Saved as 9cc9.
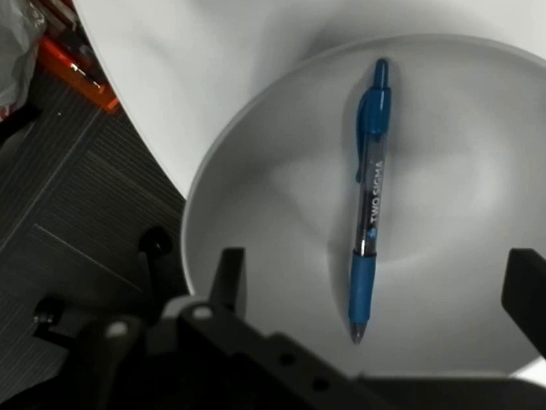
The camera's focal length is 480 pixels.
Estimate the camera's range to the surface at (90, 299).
Its depth is about 1177mm.
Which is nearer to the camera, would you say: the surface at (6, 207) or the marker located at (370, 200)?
The marker located at (370, 200), it seems.
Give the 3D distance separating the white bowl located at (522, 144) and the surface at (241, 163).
Roughly 128mm in a straight line.
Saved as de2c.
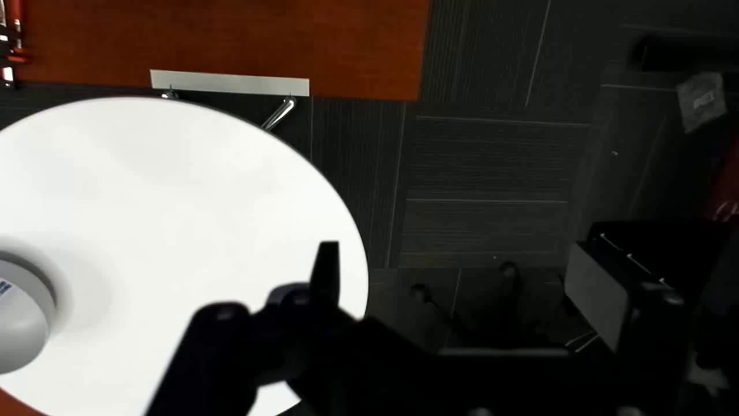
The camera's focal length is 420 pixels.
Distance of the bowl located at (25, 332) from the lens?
609mm.
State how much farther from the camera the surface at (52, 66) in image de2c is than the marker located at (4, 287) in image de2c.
594mm more distance.
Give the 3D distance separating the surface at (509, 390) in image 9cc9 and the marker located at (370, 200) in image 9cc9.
approx 154mm
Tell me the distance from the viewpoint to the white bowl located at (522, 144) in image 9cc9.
Looks like 218mm.
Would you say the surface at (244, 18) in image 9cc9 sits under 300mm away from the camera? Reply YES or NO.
YES.
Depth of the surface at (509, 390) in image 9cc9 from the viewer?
Estimated at 91mm.
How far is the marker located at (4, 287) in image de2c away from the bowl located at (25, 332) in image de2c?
Approximately 71mm.
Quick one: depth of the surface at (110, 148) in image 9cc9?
The surface at (110, 148) in image 9cc9 sits about 987mm away.
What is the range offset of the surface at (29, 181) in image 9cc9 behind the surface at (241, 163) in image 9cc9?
Depth difference is 829mm.
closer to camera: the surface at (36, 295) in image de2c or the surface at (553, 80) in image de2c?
That would be the surface at (36, 295) in image de2c.
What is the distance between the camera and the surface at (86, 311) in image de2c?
It's 640mm away.
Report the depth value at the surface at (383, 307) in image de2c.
Looks like 2004mm.
